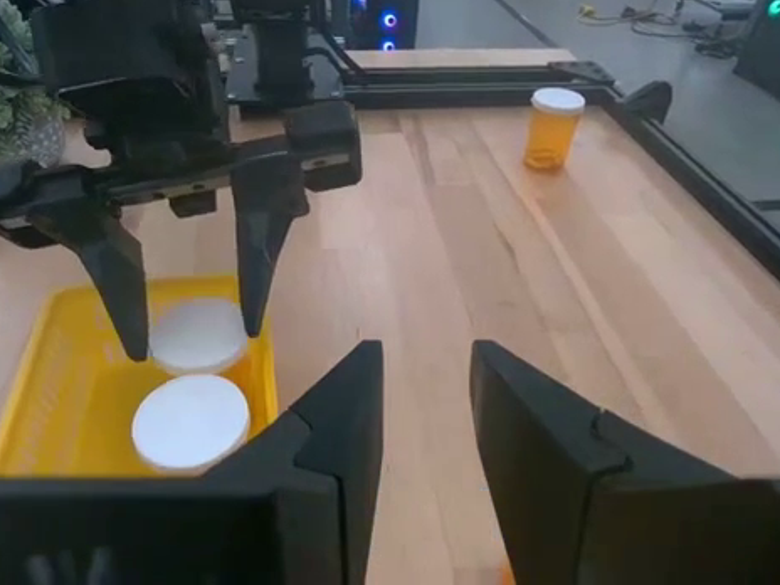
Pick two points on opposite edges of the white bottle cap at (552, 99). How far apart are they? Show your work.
Physical size ≈ 4.5 cm
Opposite edges: (532, 98), (583, 103)
Size in the image = √((583 - 532)² + (103 - 98)²) = 51 px
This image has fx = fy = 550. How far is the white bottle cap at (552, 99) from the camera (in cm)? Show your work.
Distance from the camera = focal length × physical size / size in the image = 550 × 4.5 / 51 = 48.5 cm
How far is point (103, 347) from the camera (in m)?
0.301
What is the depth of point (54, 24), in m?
0.193
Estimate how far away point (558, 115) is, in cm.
47.6
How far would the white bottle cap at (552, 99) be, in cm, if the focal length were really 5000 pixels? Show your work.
Distance from the camera = focal length × physical size / size in the image = 5000 × 4.5 / 51 = 441.2 cm
